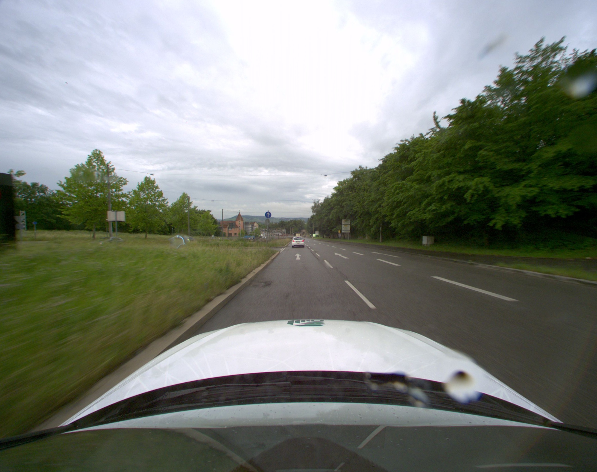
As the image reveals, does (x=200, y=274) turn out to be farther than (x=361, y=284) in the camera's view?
No

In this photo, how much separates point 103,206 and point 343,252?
37.6m

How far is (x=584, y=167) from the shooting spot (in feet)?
43.4

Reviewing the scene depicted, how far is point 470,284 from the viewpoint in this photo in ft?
21.5

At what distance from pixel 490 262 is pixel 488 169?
701cm

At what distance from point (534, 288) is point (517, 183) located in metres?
10.7

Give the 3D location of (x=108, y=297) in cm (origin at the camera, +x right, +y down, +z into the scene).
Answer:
(-290, 93, 333)

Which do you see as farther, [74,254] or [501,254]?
[501,254]

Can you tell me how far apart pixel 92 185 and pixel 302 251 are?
34.2 metres

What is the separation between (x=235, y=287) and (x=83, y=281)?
3055 mm

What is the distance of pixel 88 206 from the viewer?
114 feet

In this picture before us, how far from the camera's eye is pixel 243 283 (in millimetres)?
6683

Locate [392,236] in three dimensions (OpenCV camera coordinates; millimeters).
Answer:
(13506, 300, 33695)

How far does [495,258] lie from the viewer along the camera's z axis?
35.8ft

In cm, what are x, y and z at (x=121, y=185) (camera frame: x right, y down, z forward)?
(-3063, -811, 3765)

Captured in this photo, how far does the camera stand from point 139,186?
45.7 meters

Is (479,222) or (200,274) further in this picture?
(479,222)

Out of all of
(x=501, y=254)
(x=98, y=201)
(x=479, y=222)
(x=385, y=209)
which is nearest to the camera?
(x=501, y=254)

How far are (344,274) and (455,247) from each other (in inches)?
535

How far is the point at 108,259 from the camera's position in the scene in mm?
6612

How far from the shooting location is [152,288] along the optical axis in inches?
167

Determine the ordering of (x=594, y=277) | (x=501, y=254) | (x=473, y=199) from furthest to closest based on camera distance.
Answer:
(x=473, y=199) → (x=501, y=254) → (x=594, y=277)

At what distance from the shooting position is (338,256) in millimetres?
15923
